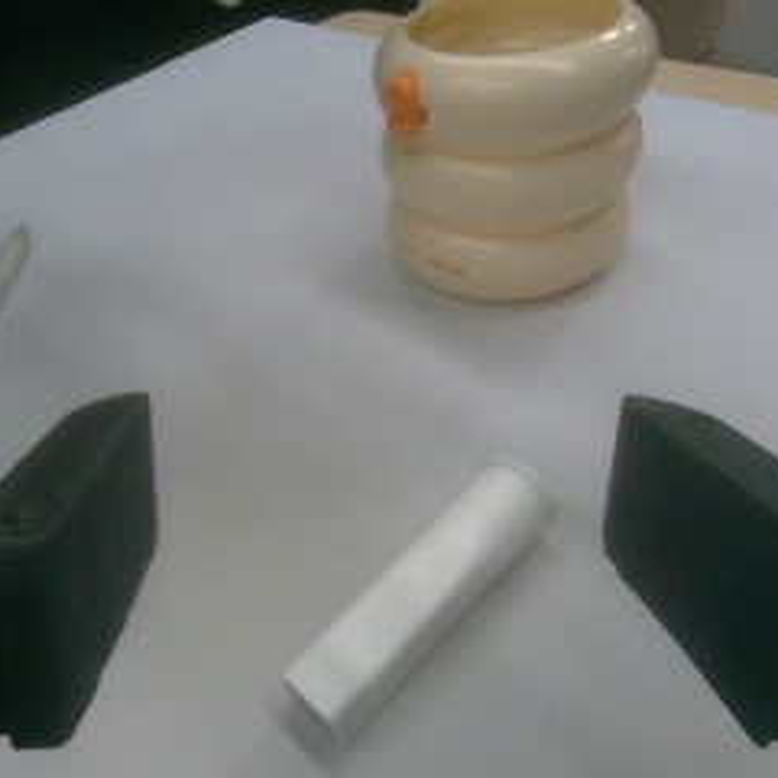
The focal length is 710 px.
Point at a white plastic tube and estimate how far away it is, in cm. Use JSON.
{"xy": [348, 672], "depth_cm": 17.3}
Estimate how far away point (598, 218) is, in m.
0.272
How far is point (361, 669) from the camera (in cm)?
17.3
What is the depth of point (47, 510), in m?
0.072
